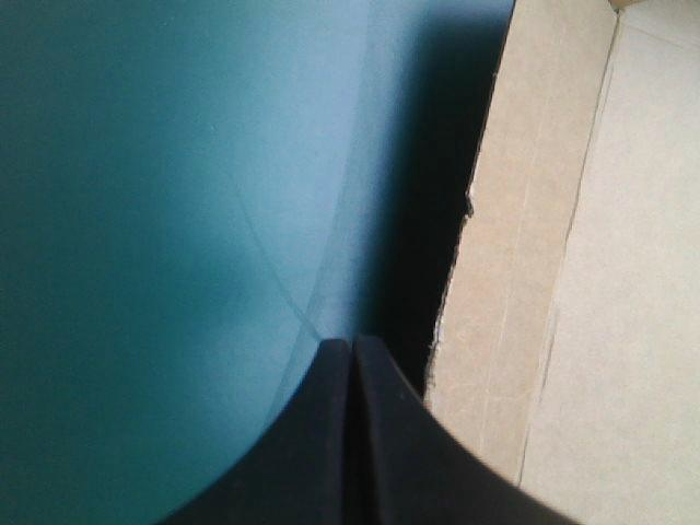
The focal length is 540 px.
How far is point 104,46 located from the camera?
8.26 inches

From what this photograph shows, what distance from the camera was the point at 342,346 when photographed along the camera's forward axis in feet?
0.363

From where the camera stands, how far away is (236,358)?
23.2 centimetres

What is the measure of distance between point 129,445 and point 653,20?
12.51 inches

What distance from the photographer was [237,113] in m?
0.225

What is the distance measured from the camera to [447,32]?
0.250 meters

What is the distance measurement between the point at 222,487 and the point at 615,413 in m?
0.281

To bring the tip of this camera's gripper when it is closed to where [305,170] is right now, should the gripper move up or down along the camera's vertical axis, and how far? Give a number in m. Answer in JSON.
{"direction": "up", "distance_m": 0.060}

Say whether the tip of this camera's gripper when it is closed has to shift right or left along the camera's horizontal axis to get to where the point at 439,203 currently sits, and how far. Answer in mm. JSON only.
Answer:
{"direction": "right", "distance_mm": 42}

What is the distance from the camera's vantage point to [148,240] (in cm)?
21.9

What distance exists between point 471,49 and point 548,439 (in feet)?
0.647

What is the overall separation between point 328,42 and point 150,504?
8.22 inches

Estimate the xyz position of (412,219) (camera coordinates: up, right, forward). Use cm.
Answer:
(0.8, 3.1, 25.0)

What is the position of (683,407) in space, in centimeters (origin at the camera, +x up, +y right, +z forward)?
(-9.5, 18.7, 30.2)

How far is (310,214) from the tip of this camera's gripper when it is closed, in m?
0.124

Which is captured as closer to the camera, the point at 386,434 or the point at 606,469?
the point at 386,434

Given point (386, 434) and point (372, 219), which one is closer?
point (386, 434)

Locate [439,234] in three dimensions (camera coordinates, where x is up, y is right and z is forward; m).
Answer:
(0.000, 0.044, 0.254)

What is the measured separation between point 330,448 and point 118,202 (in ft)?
0.559

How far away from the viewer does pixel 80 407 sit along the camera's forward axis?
0.216 metres

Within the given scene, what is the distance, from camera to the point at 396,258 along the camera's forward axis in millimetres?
249

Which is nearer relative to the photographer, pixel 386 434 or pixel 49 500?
pixel 386 434

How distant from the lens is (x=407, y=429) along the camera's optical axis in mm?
80

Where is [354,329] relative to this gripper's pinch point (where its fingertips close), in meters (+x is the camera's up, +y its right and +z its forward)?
(-0.011, 0.003, 0.125)

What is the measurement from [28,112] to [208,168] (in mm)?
67
